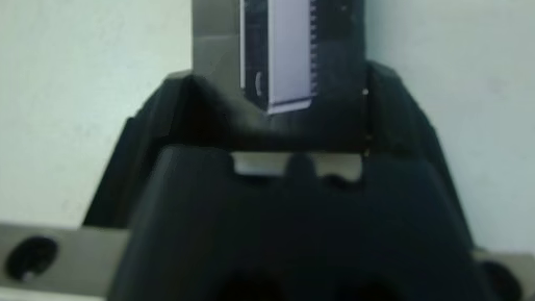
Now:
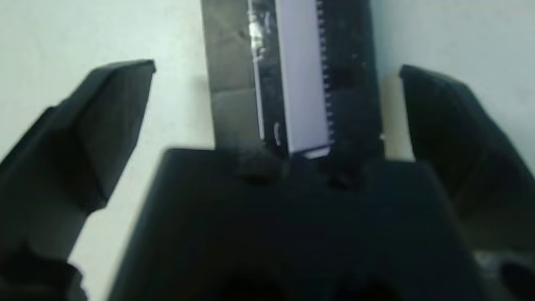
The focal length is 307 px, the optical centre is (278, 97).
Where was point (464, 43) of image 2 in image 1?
[440, 36]
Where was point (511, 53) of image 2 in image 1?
[482, 48]
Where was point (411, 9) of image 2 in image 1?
[393, 7]
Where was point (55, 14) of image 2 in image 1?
out of view
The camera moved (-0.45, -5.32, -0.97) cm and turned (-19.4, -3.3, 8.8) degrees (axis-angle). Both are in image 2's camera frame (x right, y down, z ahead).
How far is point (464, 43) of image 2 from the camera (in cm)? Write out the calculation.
Match in image 1: (440, 36)
Lens distortion: small
Without the rotation = (440, 36) rotated by (19.4, 3.3, -8.8) degrees = (469, -122)
Disparity in y = -122 - 43 = -165 px
Pixels from centre = -122 - 97 = -219 px
Depth = (focal length · move down - pixels from centre · move ahead) / disparity = (307 · (-5.32) - (-219) · (-0.97)) / (-165) = (-1633.24 - 212.43) / (-165) = -1845.67 / (-165) = 11.2 cm
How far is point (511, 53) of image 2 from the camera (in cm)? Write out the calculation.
Match in image 1: (482, 48)
Lens distortion: small
Without the rotation = (482, 48) rotated by (19.4, 3.3, -8.8) degrees = (521, -115)
Disparity in y = -115 - 53 = -168 px
Pixels from centre = -115 - 97 = -212 px
Depth = (focal length · move down - pixels from centre · move ahead) / disparity = (307 · (-5.32) - (-212) · (-0.97)) / (-168) = (-1633.24 - 205.64) / (-168) = -1838.88 / (-168) = 10.9 cm
